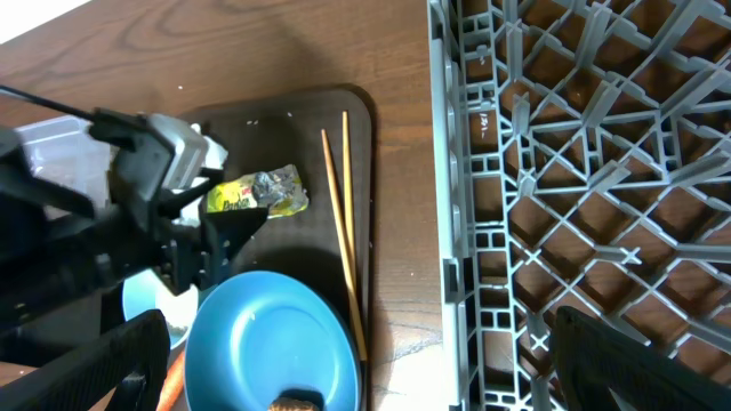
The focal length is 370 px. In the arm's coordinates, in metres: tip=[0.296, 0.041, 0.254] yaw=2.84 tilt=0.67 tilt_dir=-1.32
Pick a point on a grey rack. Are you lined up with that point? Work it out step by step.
Grey rack: pixel (486, 312)
Going straight down, the gripper lands at: (463, 285)
Gap right in the picture ≈ 0.010 m
Gap up in the picture ≈ -0.027 m
Picture right, in the arm's axes = (cos(yaw), sin(yaw)) = (cos(2.84), sin(2.84)) = (-0.955, 0.297)
Picture up, in the arm's axes = (-sin(yaw), cos(yaw)) = (-0.297, -0.955)
Move = gap right * picture right + gap up * picture up = 0.010 * (-0.955, 0.297) + (-0.027) * (-0.297, -0.955) = (-0.002, 0.029) m
Goal = tip + move = (0.296, 0.041) + (-0.002, 0.029) = (0.294, 0.070) m
Distance to move = sqrt((-0.002)^2 + 0.029^2) = 0.029 m
Lined up (within 0.02 m)? 0.029 >= 0.02, so no
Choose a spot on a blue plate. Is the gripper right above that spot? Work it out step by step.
Blue plate: pixel (270, 349)
Going straight down, the gripper lands at: (463, 285)
Gap right in the picture ≈ -0.219 m
Gap up in the picture ≈ -0.084 m
Picture right, in the arm's axes = (cos(yaw), sin(yaw)) = (cos(2.84), sin(2.84)) = (-0.955, 0.297)
Picture up, in the arm's axes = (-sin(yaw), cos(yaw)) = (-0.297, -0.955)
Move = gap right * picture right + gap up * picture up = -0.219 * (-0.955, 0.297) + (-0.084) * (-0.297, -0.955) = (0.234, 0.015) m
Goal = tip + move = (0.296, 0.041) + (0.234, 0.015) = (0.530, 0.056) m
Distance to move = sqrt(0.234^2 + 0.015^2) = 0.234 m
Lined up (within 0.02 m)? 0.234 >= 0.02, so no
